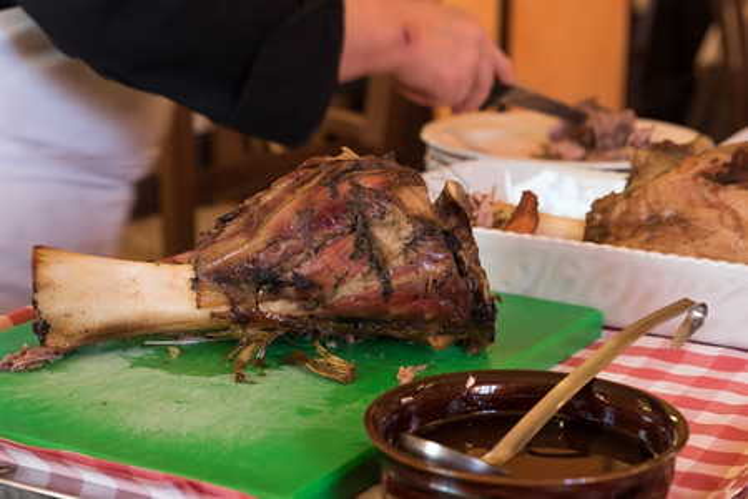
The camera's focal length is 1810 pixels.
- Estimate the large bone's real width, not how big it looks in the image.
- Looks like 4.9 centimeters.
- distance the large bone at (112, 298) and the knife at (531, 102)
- Close to 68.7 centimeters.
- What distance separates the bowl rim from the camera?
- 87.7 centimeters or so.
